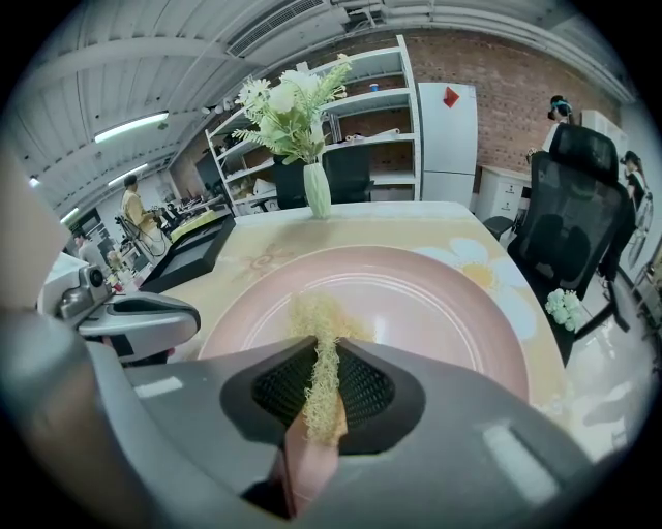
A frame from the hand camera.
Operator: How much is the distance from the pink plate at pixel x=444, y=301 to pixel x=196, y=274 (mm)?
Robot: 411
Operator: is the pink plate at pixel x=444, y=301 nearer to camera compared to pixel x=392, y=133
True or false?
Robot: True.
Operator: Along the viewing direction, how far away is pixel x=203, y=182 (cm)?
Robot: 285.1
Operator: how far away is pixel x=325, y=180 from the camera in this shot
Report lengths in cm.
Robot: 33.0
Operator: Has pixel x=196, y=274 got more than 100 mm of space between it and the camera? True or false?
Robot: True.
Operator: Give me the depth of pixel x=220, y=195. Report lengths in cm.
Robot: 289.9
